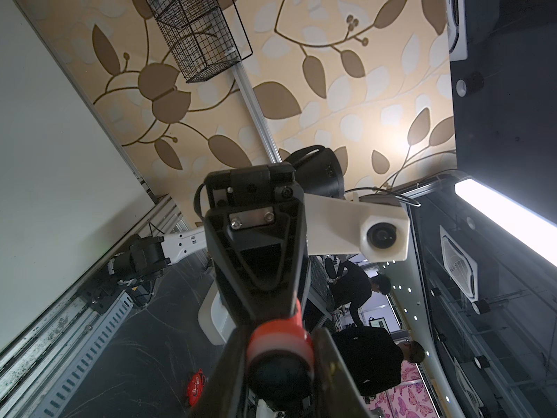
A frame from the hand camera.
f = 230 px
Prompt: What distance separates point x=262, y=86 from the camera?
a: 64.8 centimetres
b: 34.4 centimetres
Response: a

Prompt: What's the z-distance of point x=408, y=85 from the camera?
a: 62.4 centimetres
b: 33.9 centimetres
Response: a

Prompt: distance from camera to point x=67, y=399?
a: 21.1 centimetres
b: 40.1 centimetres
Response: b

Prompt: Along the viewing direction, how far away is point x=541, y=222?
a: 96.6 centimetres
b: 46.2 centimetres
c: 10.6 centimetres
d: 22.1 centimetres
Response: b

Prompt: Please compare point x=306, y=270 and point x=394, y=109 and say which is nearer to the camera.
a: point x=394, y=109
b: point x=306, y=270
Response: b

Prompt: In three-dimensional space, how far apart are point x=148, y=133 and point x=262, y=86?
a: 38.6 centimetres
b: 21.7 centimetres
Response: a

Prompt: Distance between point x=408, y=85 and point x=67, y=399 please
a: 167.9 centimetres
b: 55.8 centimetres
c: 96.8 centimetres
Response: c

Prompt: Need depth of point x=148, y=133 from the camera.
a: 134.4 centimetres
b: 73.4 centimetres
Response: b

